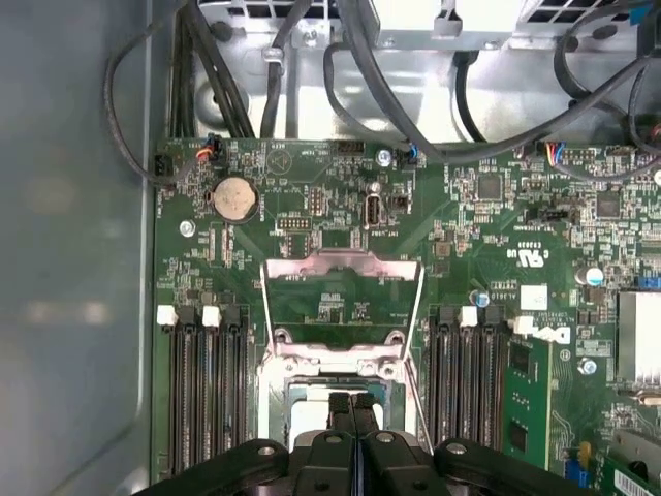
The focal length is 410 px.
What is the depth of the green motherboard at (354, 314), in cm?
18.5
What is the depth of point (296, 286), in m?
0.197
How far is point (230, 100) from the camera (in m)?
0.210
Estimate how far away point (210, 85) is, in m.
0.213
